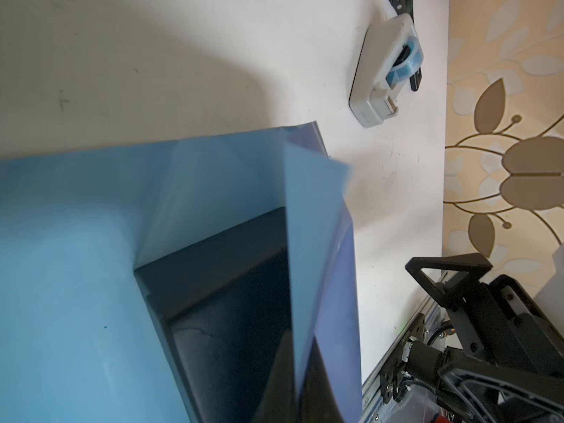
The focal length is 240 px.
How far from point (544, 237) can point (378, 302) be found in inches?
18.15

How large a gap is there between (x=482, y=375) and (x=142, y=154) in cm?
24.9

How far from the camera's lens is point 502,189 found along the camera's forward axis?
530 mm

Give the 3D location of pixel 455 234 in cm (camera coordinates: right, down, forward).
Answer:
(49.2, 6.0, 62.7)

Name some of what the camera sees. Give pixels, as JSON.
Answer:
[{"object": "gift box", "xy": [218, 293]}]

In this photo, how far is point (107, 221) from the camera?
5.72 inches

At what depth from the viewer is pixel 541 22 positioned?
1.408 ft

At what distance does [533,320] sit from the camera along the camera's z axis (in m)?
0.170

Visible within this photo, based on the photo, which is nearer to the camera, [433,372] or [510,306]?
[510,306]

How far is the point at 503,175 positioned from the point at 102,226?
74.4 cm

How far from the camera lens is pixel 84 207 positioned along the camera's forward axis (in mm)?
139

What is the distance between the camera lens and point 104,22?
0.449 feet

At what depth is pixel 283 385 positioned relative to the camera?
6.7cm

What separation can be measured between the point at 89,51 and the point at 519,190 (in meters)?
0.758

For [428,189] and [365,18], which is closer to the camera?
[365,18]

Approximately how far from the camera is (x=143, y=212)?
0.514 ft

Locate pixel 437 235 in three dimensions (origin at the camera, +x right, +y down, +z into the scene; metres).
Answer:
(0.392, 0.057, 0.562)
